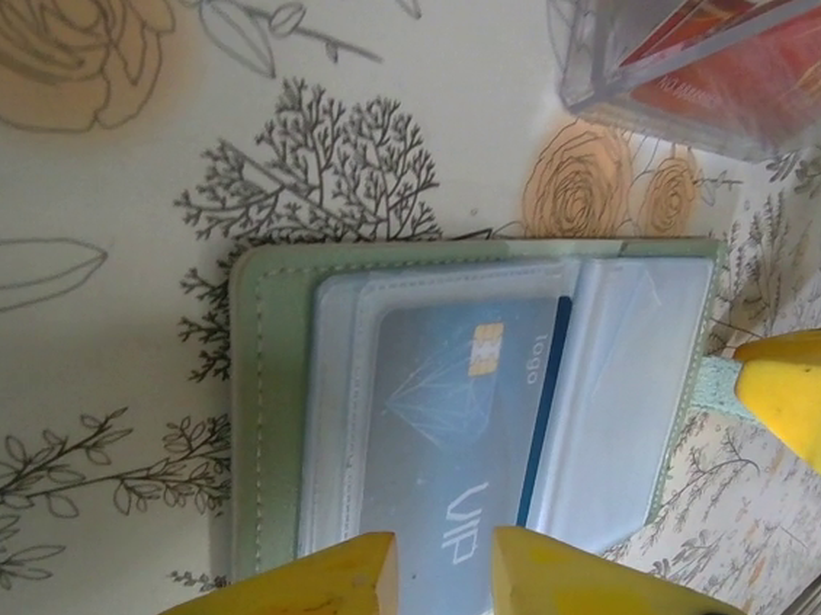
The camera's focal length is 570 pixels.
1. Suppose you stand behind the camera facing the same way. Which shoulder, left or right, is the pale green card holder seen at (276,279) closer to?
left
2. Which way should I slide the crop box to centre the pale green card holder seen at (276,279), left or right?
left
